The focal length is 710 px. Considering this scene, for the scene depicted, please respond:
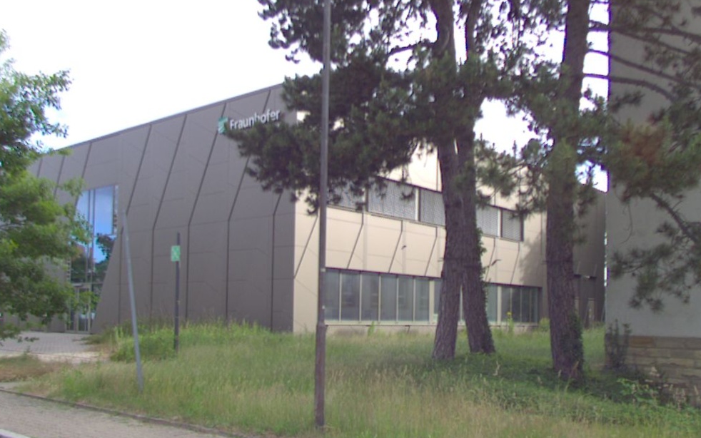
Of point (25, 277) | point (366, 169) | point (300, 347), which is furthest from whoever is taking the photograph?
point (300, 347)

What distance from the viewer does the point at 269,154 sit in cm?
1336

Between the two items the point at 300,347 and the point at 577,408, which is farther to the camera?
the point at 300,347

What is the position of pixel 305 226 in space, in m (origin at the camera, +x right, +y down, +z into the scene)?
(-1.72, 0.30, 27.20)

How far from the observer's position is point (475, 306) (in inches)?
702

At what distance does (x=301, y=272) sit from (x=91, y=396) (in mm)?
16349

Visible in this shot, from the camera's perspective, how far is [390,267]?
30.9m

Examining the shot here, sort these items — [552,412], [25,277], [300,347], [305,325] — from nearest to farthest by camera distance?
[552,412], [25,277], [300,347], [305,325]

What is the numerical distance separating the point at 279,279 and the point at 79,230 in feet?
39.6

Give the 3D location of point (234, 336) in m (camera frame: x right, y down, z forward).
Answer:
(-3.93, 3.86, 23.83)

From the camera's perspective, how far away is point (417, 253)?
32.6 meters

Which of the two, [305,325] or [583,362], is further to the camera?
[305,325]

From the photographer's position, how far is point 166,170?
107 ft

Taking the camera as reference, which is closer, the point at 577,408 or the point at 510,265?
the point at 577,408

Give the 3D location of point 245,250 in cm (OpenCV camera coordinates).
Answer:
(-420, 126, 2843)

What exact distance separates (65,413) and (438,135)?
662 cm

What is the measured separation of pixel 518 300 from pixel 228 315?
3258 cm

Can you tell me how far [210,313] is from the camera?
29614 millimetres

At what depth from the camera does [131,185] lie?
113 ft

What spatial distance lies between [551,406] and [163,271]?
2653 centimetres

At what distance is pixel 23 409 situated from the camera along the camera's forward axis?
405 inches

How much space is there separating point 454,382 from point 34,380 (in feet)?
28.3

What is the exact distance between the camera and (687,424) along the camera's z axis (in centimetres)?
850
